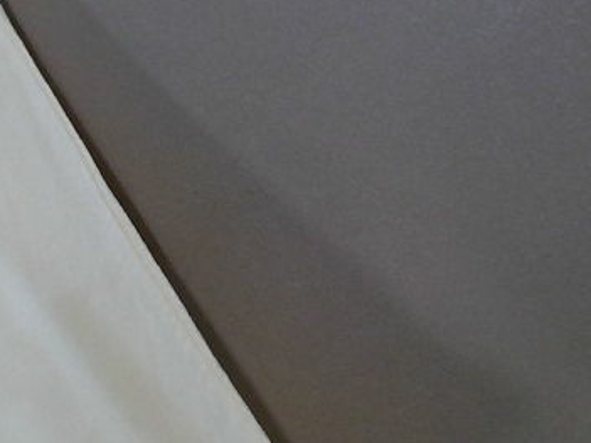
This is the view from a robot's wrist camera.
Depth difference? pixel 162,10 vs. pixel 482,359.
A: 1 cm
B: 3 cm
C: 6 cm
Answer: C
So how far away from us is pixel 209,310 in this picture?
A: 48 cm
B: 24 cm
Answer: B
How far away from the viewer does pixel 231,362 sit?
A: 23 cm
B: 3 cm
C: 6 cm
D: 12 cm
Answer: A
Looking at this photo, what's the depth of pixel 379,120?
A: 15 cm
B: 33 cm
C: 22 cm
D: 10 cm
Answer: C
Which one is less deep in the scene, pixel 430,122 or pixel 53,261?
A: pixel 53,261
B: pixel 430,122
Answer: B
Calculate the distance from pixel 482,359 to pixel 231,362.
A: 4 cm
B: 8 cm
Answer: B
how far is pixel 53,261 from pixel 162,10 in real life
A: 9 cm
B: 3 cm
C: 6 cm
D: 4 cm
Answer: A
